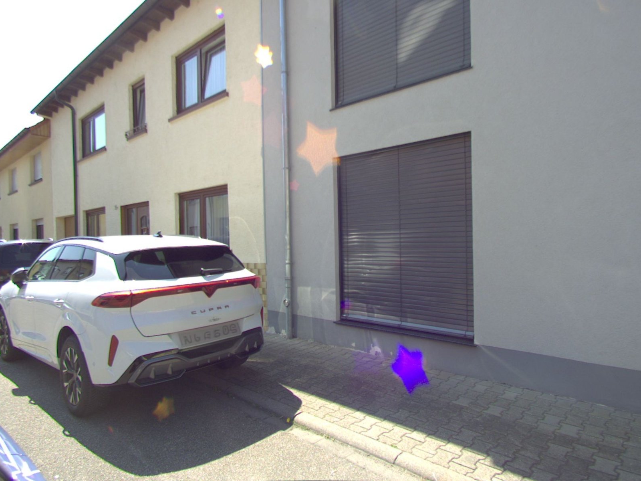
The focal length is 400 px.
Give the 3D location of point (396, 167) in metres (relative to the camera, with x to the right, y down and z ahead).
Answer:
(0.95, -0.87, 4.93)

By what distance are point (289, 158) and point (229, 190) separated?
64.8 inches

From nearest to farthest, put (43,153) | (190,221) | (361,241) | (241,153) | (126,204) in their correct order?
(361,241) < (241,153) < (190,221) < (126,204) < (43,153)

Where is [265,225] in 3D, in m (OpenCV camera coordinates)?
(-0.89, -0.23, 6.43)

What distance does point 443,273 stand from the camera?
4569 millimetres

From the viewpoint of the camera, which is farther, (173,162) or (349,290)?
(173,162)

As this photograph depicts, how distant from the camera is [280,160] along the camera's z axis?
6182mm

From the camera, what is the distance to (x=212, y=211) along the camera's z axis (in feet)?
27.8

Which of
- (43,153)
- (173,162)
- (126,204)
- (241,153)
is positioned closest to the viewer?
(241,153)

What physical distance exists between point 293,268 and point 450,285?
2401mm

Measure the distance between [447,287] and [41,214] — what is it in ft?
57.0

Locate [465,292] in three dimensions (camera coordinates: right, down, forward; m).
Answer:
(1.59, 0.55, 4.39)

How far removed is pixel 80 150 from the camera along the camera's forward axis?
41.8ft

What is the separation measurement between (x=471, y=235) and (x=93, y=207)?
450 inches

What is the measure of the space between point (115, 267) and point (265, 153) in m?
3.48

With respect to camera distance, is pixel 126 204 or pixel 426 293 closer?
pixel 426 293

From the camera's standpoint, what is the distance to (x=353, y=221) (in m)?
5.43

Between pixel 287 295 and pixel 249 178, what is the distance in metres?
2.10

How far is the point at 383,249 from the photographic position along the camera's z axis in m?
5.06

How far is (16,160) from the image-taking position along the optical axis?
59.4ft

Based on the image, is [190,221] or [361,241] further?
[190,221]

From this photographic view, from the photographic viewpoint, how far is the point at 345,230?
17.8 feet

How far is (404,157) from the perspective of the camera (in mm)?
4885
